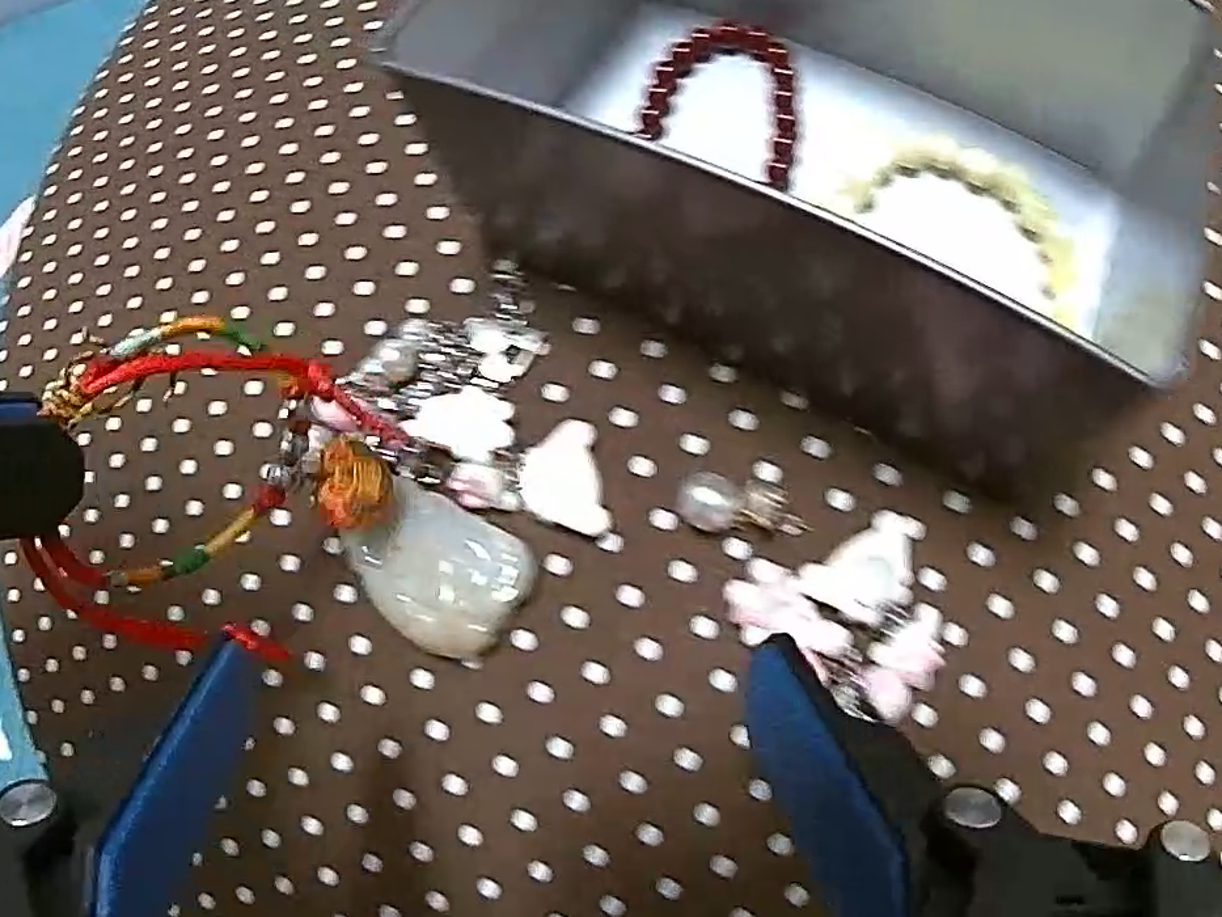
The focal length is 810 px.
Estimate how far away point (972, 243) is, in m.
0.149
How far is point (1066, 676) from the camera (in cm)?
12.2
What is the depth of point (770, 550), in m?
0.147
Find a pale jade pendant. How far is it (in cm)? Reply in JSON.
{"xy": [443, 573], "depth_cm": 15.8}
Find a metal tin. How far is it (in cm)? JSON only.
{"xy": [924, 4], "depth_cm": 14.5}
